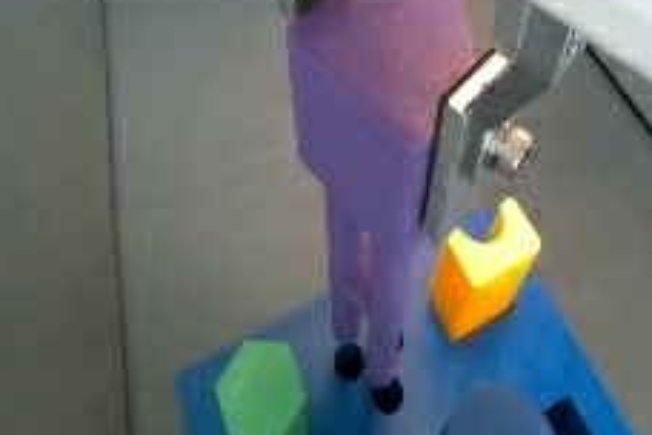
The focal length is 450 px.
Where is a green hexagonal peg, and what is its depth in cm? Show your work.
Pixel: (264, 404)
Endpoints: (225, 421), (306, 400)
Span in pixels = √((306 - 225)² + (421 - 400)²) = 84 px
Physical span ≈ 3.6 cm
Distance from the camera = focal length × physical span / span in pixels = 450 × 3.6 / 84 = 19.3 cm
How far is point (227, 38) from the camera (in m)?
0.471
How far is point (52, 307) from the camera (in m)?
0.282
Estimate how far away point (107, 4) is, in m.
0.487
